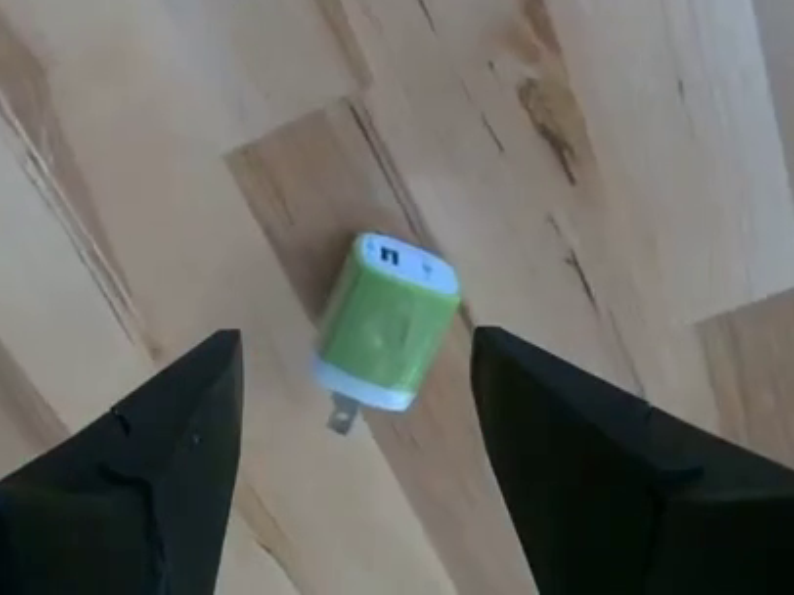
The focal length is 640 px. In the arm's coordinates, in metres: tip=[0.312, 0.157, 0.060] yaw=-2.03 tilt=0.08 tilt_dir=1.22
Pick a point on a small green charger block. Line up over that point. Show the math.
Small green charger block: at (396, 300)
Going straight down, the gripper lands at: (369, 242)
Error right in the image: about 0.006 m
Error up in the image: about -0.010 m
Image right, in the arm's axes = (cos(yaw), sin(yaw)) = (cos(-2.03), sin(-2.03)) = (-0.443, -0.896)
Image up, in the arm's axes = (-sin(yaw), cos(yaw)) = (0.896, -0.443)
Move = error right * image right + error up * image up = 0.006 * (-0.443, -0.896) + (-0.010) * (0.896, -0.443) = (-0.012, -0.001) m
Target = tip + move = (0.312, 0.157) + (-0.012, -0.001) = (0.300, 0.156) m
Length of the move = sqrt((-0.012)^2 + (-0.001)^2) = 0.012 m
Lined up before the move (within 0.02 m)? 0.012 < 0.02, so yes
